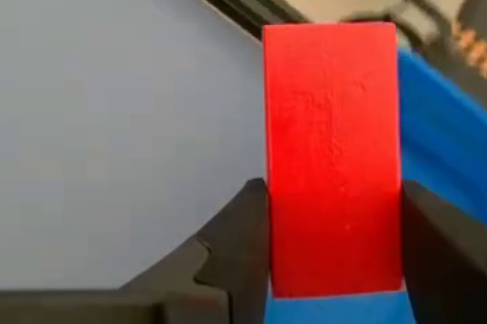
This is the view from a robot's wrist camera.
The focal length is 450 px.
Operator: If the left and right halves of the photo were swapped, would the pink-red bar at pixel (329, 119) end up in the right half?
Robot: no
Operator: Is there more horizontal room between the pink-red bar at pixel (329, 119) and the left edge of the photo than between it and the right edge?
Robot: yes
